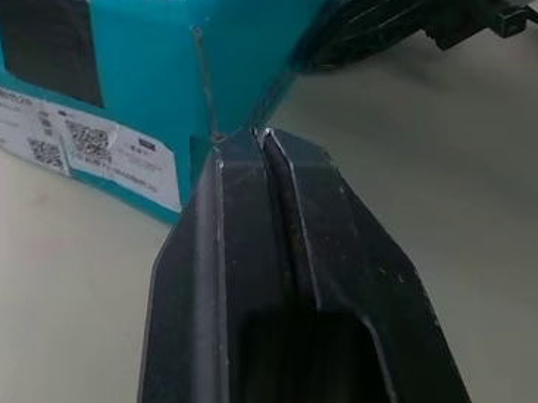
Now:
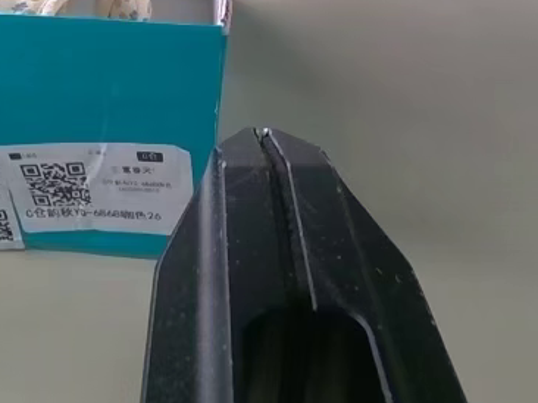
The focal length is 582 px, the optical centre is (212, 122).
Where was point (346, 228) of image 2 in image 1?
on the gripper
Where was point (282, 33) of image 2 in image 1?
hidden
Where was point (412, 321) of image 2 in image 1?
on the gripper
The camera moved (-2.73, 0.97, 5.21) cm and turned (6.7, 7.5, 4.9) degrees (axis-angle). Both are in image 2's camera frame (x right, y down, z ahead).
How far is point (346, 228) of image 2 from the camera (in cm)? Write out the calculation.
Match in image 1: it moves with the camera, so can't triangulate
Depth by eye ≈ 6.8 cm
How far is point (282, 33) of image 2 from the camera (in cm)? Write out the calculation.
Match in image 1: hidden, so can't triangulate
Depth by eye ≈ 30.0 cm
